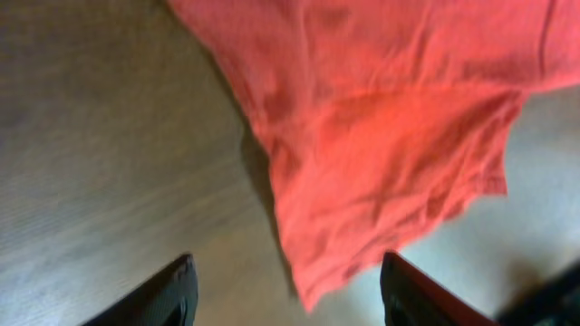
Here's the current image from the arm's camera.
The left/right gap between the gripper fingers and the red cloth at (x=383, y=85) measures 2.1 inches to the right.
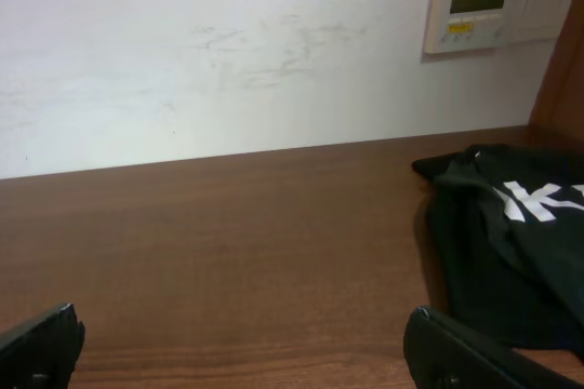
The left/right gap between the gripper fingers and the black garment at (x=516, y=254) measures 10.1 inches to the right.
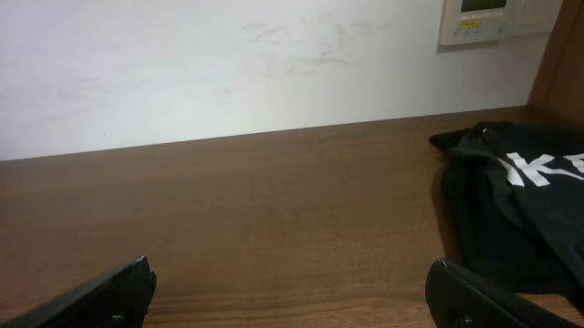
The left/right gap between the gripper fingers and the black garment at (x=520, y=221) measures 9.8 inches to the right.
